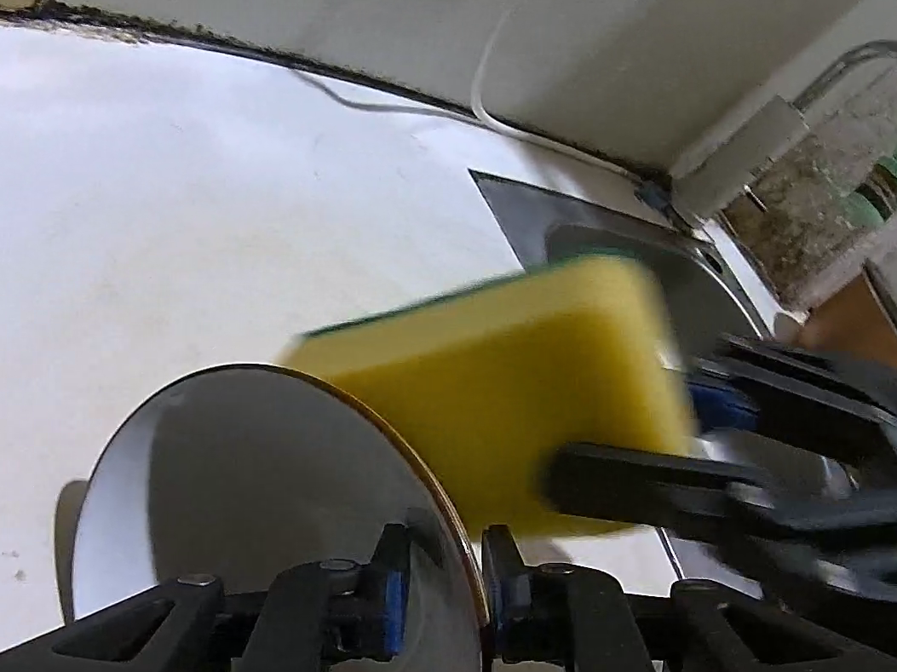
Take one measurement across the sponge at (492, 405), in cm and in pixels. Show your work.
Actual size ≈ 6.4 cm
Edge pixels: (460, 291), (530, 538)
Size in pixels = sqrt((530 - 460)^2 + (538 - 291)^2) = 257 px
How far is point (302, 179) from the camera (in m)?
0.315
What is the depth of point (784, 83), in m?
0.553
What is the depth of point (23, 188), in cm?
20.9
